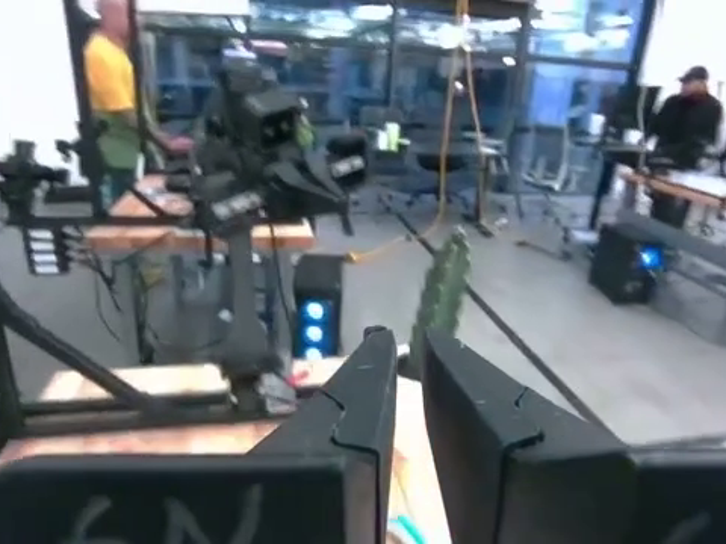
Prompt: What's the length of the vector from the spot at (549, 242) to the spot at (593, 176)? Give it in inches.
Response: 44 in

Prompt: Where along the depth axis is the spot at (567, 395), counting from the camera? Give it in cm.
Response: 241 cm

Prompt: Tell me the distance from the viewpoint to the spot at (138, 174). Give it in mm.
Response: 2475 mm

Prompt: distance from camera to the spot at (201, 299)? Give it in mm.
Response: 2916 mm

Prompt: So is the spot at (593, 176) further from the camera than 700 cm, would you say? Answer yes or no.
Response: no

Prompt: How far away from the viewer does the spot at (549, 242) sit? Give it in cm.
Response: 467 cm

